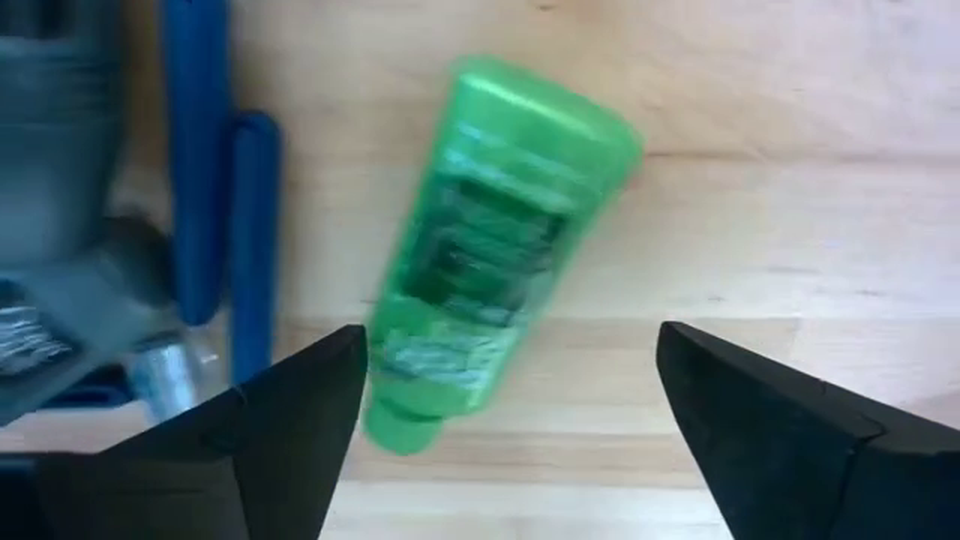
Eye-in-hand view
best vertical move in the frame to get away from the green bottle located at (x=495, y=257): down
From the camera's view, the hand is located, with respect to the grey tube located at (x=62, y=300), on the right.
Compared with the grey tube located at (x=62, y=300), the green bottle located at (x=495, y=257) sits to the right in the photo.
